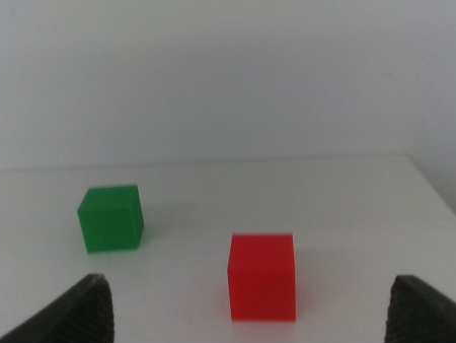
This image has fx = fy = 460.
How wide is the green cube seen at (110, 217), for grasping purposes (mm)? 65
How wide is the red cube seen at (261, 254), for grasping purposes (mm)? 48
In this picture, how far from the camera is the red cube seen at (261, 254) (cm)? 35.2
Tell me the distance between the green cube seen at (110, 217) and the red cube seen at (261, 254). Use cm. 16.9
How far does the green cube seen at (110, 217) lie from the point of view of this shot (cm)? 44.7
